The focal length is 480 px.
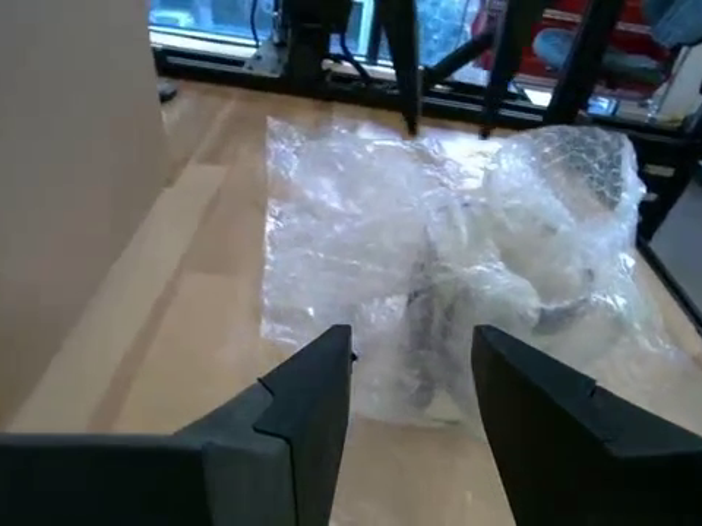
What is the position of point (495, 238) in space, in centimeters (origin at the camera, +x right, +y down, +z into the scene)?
(7.3, -1.2, 23.5)

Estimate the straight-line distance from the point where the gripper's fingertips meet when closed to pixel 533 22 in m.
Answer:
0.160

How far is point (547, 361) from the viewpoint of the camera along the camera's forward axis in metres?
0.084

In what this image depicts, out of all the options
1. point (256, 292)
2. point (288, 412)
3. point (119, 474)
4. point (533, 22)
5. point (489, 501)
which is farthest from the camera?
point (256, 292)

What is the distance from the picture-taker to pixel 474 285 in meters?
0.211

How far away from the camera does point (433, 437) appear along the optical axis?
273mm

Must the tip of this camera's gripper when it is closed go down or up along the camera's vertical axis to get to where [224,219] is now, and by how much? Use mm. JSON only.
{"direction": "up", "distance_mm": 58}

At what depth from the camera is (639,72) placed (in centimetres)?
178.9

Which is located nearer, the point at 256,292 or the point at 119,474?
the point at 119,474

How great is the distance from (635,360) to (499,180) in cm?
20.1

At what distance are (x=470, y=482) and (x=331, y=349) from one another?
0.665 ft

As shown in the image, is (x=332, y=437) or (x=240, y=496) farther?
(x=332, y=437)

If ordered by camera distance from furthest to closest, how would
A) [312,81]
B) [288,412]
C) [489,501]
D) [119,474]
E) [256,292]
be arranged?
[312,81] > [256,292] > [489,501] > [288,412] > [119,474]

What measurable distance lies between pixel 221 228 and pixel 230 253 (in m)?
0.034

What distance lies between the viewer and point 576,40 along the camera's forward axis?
614 mm

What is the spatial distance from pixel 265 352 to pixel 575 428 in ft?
0.863

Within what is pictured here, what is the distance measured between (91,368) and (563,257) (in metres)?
0.269

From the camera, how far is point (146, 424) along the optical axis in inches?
10.19

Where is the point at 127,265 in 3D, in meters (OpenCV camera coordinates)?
(-0.162, 0.002, 0.350)

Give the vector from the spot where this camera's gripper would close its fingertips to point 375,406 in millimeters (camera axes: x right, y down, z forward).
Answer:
(0, 66, 174)

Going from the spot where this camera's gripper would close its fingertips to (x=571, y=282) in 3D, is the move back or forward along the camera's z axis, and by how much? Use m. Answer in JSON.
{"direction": "forward", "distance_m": 0.120}

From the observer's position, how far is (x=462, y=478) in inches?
10.04

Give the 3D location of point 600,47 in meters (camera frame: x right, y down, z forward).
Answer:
(0.328, -0.284, 0.607)

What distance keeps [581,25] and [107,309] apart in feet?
2.115

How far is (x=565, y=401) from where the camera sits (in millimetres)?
68

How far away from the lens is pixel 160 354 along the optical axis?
297 millimetres

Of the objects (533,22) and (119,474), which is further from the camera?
(533,22)
